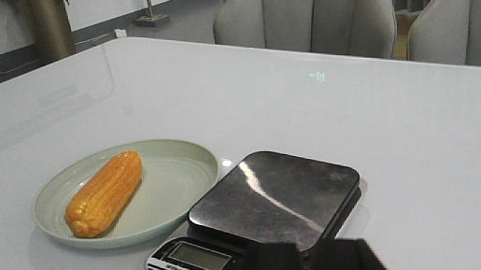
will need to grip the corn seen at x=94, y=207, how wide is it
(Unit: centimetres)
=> I'd estimate 4.6 centimetres.
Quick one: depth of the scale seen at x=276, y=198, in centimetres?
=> The camera is 45.0 centimetres from the scale seen at x=276, y=198.
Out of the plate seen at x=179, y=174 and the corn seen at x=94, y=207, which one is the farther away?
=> The plate is deeper.
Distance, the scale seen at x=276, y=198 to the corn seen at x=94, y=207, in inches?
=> Somewhere around 7.0 inches.
